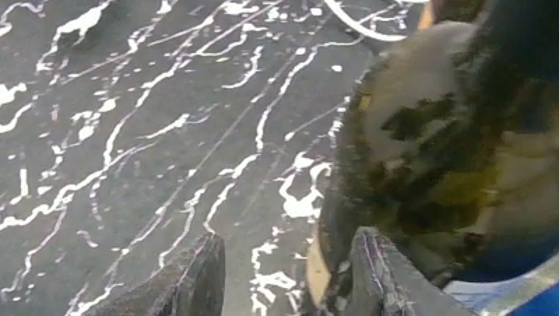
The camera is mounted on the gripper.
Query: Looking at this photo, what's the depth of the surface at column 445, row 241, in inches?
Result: approx. 6.0 in
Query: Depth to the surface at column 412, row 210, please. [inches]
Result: approx. 6.1 in
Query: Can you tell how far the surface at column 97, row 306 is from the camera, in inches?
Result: approx. 12.8 in
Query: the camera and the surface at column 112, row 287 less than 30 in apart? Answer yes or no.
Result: yes
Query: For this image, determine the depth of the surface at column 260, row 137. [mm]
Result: approx. 376 mm
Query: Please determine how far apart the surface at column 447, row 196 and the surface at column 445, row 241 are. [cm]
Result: approx. 1.2 cm
